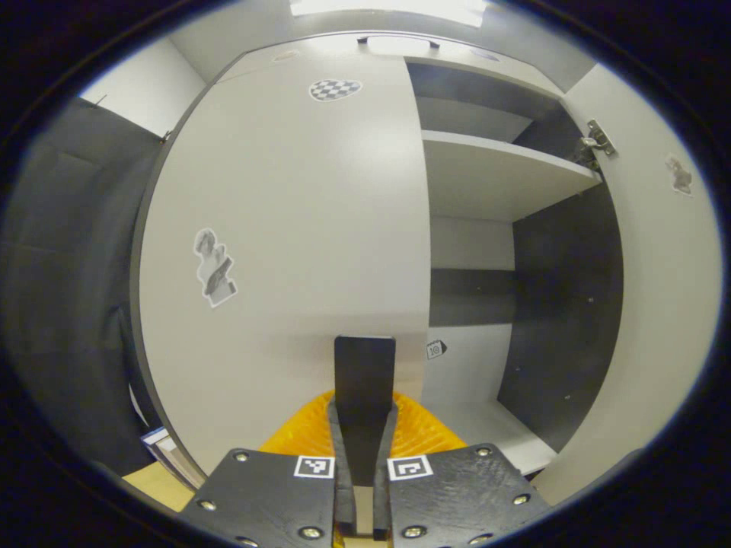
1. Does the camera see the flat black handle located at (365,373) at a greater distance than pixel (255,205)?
Nope.
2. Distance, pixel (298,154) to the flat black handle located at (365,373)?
183 millimetres.
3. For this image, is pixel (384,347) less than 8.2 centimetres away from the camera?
Nope.
